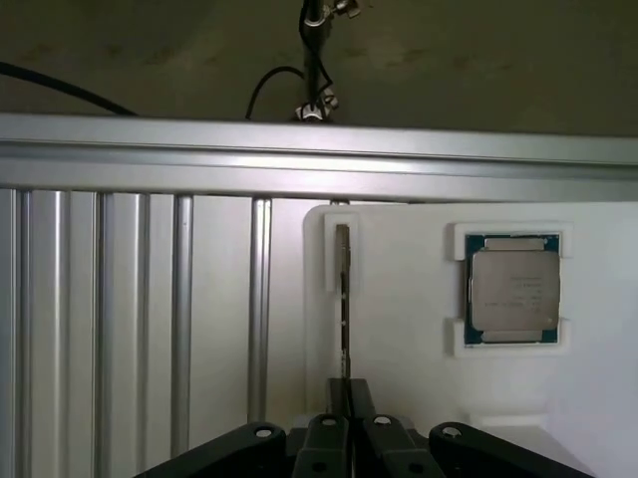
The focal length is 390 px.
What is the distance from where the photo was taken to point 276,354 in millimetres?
202

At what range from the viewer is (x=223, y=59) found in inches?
41.07

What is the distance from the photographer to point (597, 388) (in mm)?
198

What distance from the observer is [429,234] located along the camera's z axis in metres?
0.195

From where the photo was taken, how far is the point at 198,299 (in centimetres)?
20.2

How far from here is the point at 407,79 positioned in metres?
1.064

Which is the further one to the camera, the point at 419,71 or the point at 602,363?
the point at 419,71

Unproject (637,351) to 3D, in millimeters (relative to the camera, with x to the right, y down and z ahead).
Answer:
(163, 55, 198)

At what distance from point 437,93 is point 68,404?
1.093m

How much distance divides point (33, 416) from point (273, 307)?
136 mm

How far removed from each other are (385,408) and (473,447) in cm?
10.9

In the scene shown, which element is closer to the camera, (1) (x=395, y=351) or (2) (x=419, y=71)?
(1) (x=395, y=351)

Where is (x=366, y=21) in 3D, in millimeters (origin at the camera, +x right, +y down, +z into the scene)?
(131, -607, 1062)

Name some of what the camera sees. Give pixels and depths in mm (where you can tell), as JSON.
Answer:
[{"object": "ram", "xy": [342, 288], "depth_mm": 172}, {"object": "aluminium rail", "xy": [299, 155], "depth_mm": 201}, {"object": "processor", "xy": [513, 288], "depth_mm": 183}, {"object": "counter", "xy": [100, 318], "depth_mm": 200}, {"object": "black cable", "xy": [263, 80]}, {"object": "white holder", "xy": [399, 329], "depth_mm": 195}]

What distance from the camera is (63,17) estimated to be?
1.029 meters

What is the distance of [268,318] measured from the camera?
0.660 ft

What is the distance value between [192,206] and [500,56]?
3.780 ft
